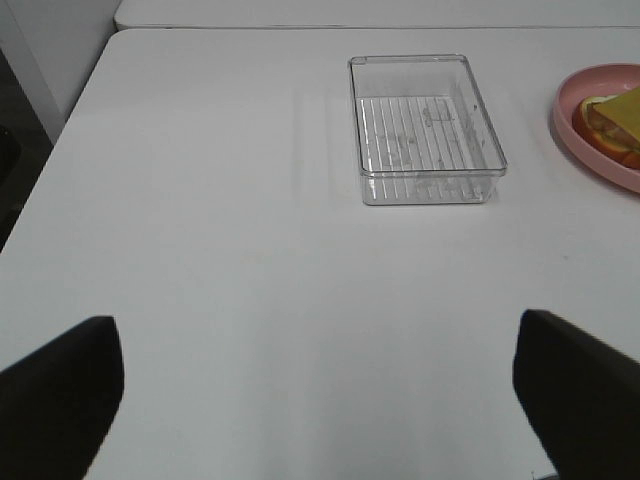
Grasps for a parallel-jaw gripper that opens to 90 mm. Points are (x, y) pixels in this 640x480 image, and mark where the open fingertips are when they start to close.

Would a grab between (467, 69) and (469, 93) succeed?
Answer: No

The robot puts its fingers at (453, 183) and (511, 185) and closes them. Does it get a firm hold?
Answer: No

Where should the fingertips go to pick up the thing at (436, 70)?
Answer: [[446, 115], [495, 118]]

